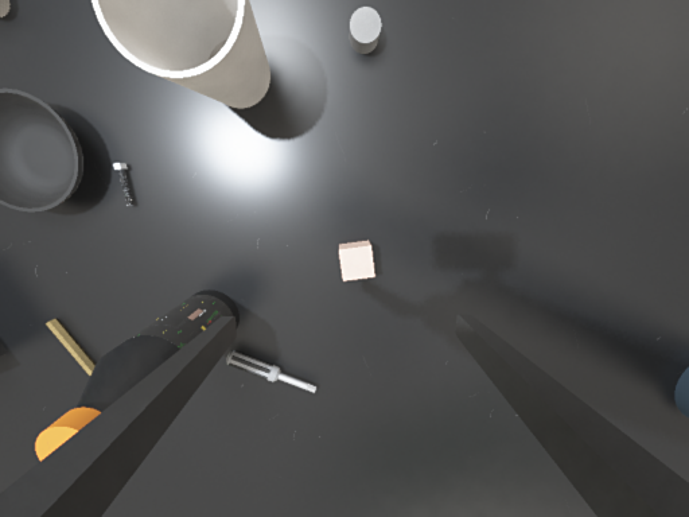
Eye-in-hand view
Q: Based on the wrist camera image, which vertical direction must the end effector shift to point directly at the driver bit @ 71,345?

Nudge it down.

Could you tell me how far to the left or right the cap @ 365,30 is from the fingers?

Estimate: 16 millimetres right.

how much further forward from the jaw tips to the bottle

Approx. 54 millimetres.

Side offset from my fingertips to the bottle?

Maybe 130 millimetres left.

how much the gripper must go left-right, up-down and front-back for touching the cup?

The fingertips need to go 120 millimetres left, 168 millimetres up and 149 millimetres forward.

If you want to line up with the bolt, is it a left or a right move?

Left, that's it.

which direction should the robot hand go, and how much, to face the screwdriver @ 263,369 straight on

Adjust 86 millimetres left and 125 millimetres down.

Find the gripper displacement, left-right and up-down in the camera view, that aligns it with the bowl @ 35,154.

Correction is 285 millimetres left and 90 millimetres up.

